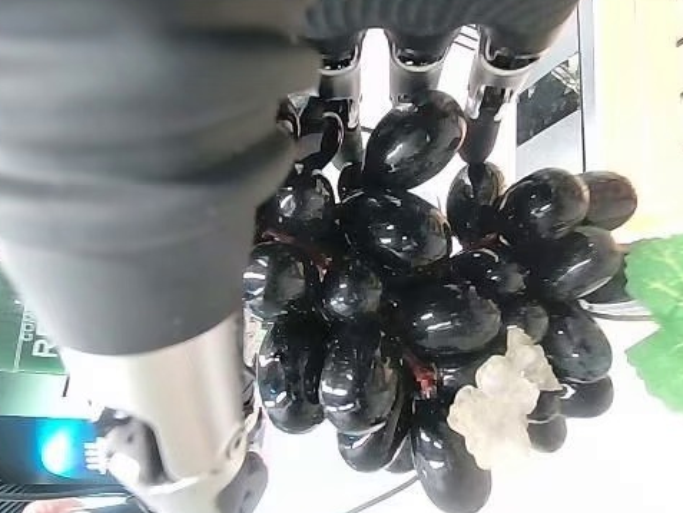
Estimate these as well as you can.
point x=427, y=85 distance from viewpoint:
131 millimeters
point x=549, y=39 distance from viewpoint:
102 millimeters
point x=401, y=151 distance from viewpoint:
119 millimeters
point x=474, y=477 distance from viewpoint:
109 millimeters
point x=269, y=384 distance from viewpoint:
123 millimeters
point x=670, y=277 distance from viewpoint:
148 millimeters
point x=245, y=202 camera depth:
61 millimeters
